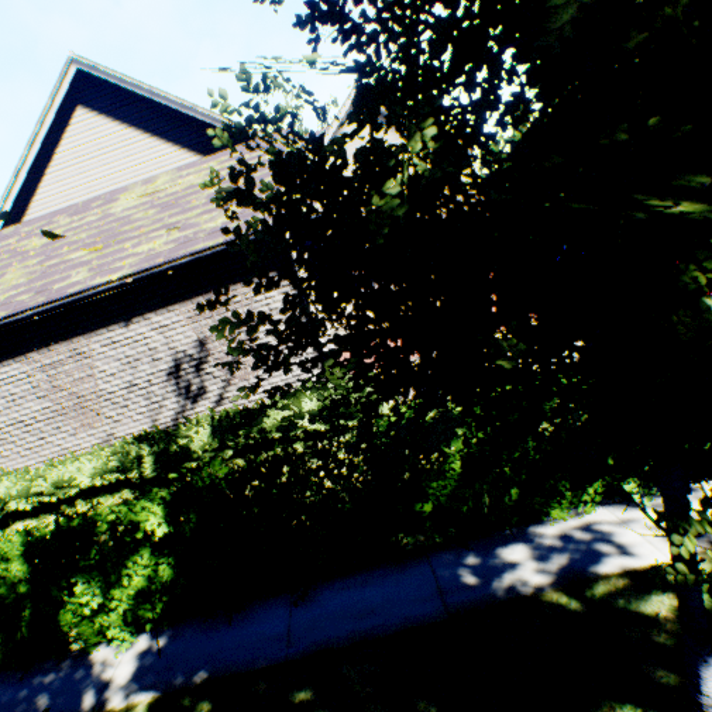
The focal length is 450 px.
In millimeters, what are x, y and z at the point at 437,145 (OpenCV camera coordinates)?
(293, -763, 1717)

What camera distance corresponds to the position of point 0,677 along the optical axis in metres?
5.48

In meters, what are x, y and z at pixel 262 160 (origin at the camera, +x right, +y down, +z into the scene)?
(-2.08, -4.31, 10.07)

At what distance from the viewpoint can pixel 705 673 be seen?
296 cm

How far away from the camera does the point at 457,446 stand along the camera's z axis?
508 cm

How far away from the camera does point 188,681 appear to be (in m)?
4.61

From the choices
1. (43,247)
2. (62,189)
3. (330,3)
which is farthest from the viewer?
(62,189)

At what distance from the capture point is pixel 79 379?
28.7 ft

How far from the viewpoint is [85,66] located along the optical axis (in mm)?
14116

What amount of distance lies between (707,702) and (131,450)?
850 centimetres

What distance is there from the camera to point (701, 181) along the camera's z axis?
45.8 inches

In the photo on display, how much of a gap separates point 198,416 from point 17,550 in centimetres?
385

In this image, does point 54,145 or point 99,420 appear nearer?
point 99,420

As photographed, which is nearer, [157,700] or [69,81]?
[157,700]

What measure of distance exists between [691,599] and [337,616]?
343cm

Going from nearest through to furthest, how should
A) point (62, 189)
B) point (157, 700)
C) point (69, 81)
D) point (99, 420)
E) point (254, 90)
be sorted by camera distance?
point (254, 90), point (157, 700), point (99, 420), point (69, 81), point (62, 189)

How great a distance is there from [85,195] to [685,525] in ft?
59.3

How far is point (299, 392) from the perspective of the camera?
1.95 m

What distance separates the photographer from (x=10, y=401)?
872 cm

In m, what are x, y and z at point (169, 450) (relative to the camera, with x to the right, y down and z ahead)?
(-3.54, 1.81, 8.25)

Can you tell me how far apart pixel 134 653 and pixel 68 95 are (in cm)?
1685

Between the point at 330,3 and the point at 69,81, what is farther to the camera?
the point at 69,81

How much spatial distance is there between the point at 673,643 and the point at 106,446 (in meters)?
9.17
